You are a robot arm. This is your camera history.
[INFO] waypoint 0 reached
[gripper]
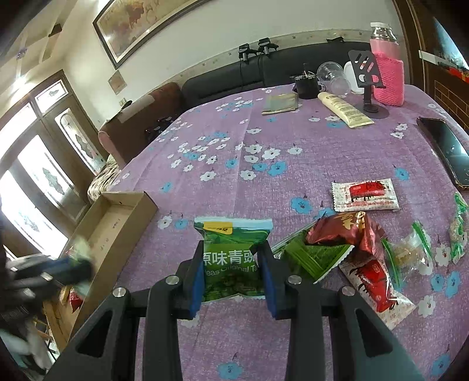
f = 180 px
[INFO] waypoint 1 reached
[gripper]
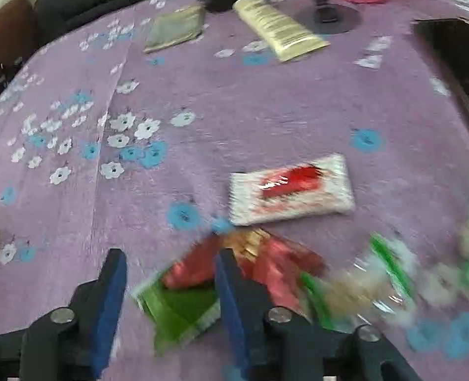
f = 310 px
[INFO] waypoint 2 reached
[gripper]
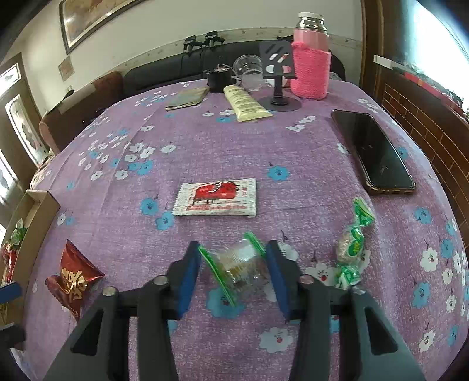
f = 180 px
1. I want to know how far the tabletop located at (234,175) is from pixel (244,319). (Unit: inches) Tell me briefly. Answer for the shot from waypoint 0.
I'd say 7.1 inches.
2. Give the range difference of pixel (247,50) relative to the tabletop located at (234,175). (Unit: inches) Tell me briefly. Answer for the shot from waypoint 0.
By about 33.0 inches.
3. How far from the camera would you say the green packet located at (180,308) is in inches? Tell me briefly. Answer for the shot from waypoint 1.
About 5.2 inches from the camera.
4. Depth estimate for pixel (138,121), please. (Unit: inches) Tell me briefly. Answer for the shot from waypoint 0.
Approximately 48.8 inches.
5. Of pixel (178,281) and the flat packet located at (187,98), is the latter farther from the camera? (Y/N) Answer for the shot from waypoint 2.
Y
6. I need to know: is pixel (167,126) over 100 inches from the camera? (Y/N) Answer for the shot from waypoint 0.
N
